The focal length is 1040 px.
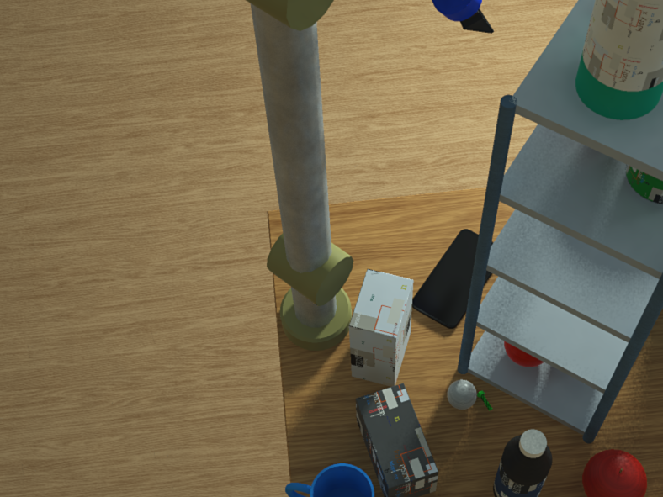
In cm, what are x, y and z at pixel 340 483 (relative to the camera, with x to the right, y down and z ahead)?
(1.1, 30.5, 134.8)

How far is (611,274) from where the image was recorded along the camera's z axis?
45.90 inches

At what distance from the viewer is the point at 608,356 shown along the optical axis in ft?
4.18

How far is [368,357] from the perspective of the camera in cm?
137.3

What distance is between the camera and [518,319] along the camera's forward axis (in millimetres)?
1303

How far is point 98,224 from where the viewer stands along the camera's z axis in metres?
2.49

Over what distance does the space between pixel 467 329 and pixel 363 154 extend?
129.0cm

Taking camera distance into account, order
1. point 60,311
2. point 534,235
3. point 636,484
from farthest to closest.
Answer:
point 60,311, point 636,484, point 534,235

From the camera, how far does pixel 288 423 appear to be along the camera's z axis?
1.41m

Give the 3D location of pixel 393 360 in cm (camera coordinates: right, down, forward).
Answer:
(8.0, 14.6, 135.6)

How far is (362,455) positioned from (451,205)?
415 millimetres

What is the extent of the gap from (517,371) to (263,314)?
1.01m

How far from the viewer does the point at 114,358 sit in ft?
7.59

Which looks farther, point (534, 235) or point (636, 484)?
point (636, 484)

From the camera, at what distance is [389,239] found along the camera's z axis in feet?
5.09

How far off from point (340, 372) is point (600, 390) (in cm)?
36.5

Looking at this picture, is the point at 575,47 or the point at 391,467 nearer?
the point at 575,47
